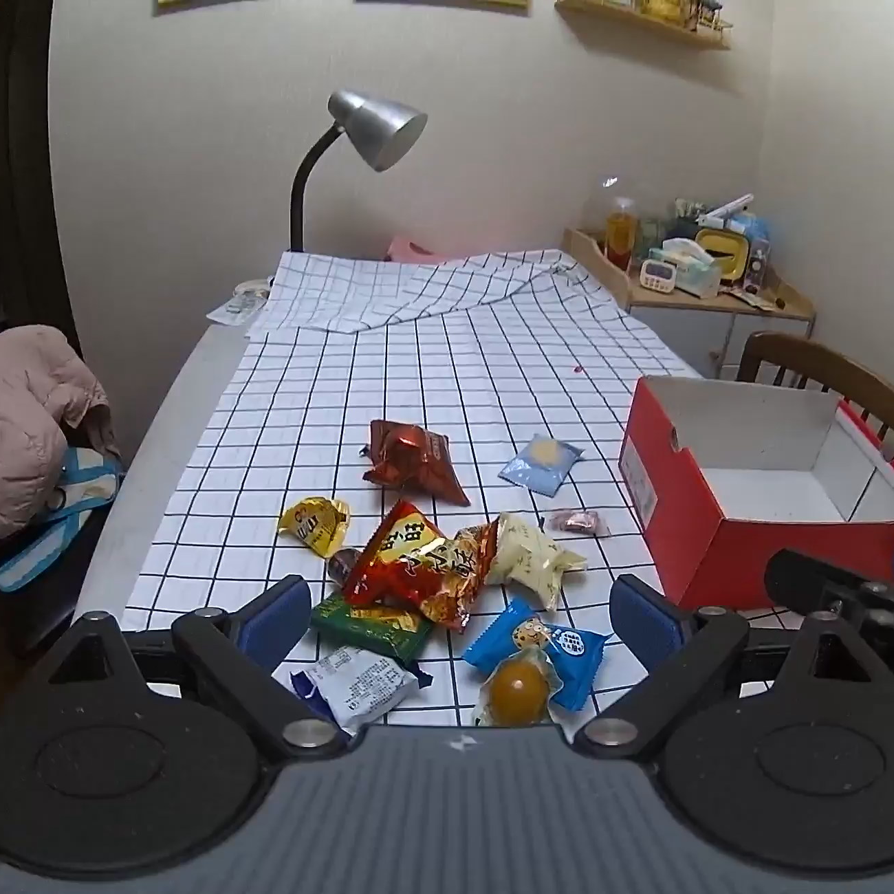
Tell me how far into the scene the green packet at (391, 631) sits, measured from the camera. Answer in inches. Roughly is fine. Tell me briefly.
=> The green packet at (391, 631) sits 13 inches from the camera.
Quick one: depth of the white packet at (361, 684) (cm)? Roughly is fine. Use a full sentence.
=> From the lens, the white packet at (361, 684) is about 32 centimetres away.
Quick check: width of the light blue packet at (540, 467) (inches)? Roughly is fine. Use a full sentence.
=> A grasp on the light blue packet at (540, 467) requires a jaw opening of about 2 inches.
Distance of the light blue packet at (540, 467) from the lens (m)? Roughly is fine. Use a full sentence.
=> From where the picture was taken, the light blue packet at (540, 467) is about 0.51 metres away.
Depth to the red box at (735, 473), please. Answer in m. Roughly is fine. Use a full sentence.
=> Along the camera's viewing axis, the red box at (735, 473) is 0.53 metres out.
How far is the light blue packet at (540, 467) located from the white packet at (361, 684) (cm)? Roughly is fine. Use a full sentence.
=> The light blue packet at (540, 467) and the white packet at (361, 684) sit about 28 centimetres from each other.
